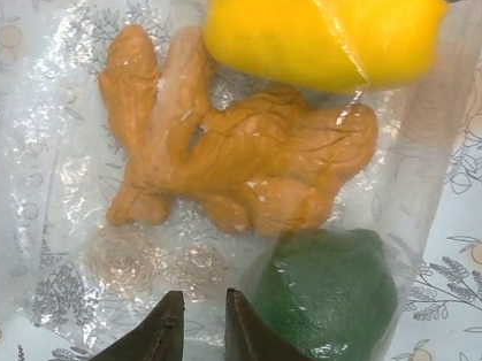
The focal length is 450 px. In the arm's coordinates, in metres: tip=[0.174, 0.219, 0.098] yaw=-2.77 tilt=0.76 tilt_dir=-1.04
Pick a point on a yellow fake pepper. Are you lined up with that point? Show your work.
Yellow fake pepper: at (323, 25)
Where the gripper would land if lowered vertically: (231, 259)
Error right in the image ≈ 0.037 m
Error up in the image ≈ 0.091 m
Image right, in the arm's axes = (cos(yaw), sin(yaw)) = (cos(-2.77), sin(-2.77)) = (-0.932, -0.363)
Image up, in the arm's axes = (-sin(yaw), cos(yaw)) = (0.363, -0.932)
Move = error right × image right + error up × image up = 0.037 × (-0.932, -0.363) + 0.091 × (0.363, -0.932) = (-0.001, -0.098) m
Target = tip + move = (0.174, 0.219) + (-0.001, -0.098) = (0.173, 0.121) m
Distance to move = √((-0.001)² + (-0.098)²) = 0.098 m
Lined up (within 0.02 m)? 0.098 ≥ 0.02, so no
